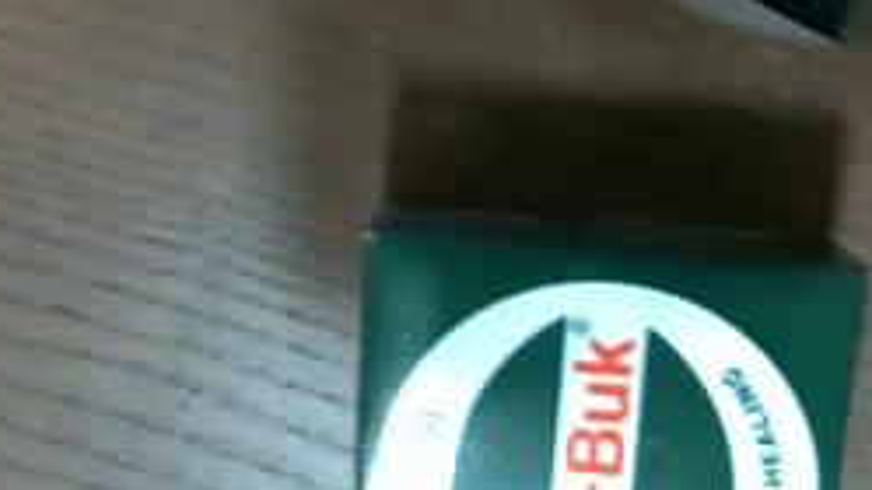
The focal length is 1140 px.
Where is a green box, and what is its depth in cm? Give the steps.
Location: (607, 362)
Opposite edges: (359, 445), (837, 484)
Apparent size = √((837 − 359)² + (484 − 445)²) = 480 px
Actual size ≈ 5.9 cm
Depth = focal length × actual size ÷ apparent size = 1140 × 5.9 ÷ 480 = 14.0 cm
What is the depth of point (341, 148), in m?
0.163
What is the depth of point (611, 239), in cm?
14.8
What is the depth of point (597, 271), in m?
0.138
